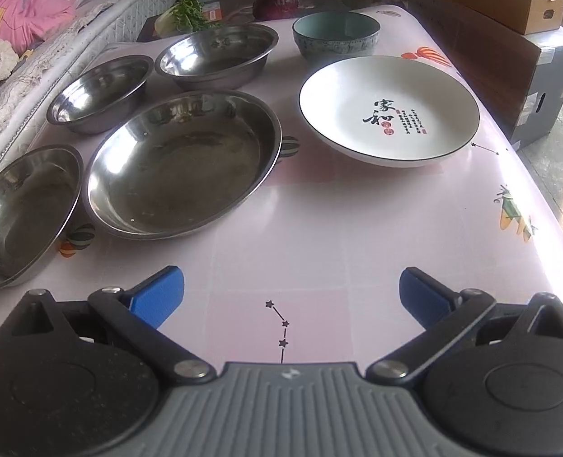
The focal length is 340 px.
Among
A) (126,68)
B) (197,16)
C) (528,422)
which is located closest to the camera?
(528,422)

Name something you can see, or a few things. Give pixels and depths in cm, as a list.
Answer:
- dark cabinet (511,63): 69.8 cm
- pink-tiled worktop (331,240): 26.5 cm

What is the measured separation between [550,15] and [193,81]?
1005mm

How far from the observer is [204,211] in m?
0.30

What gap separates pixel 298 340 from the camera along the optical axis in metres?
0.22

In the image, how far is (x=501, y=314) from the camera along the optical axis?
7.5cm

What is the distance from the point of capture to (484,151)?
29.4 cm

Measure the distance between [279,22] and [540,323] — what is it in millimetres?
620

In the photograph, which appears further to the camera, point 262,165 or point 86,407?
point 262,165

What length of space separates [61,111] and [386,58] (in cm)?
45.7

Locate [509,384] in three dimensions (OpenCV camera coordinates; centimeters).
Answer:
(4.2, 3.1, 4.7)

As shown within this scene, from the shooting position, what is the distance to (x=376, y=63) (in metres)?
0.36

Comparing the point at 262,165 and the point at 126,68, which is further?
the point at 126,68

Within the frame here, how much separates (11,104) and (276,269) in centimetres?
59.2

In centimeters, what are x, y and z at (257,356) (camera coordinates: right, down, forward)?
(-1.7, 8.9, 22.1)

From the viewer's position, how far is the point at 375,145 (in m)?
0.32

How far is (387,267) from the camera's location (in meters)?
0.24

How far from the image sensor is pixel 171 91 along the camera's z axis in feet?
1.40
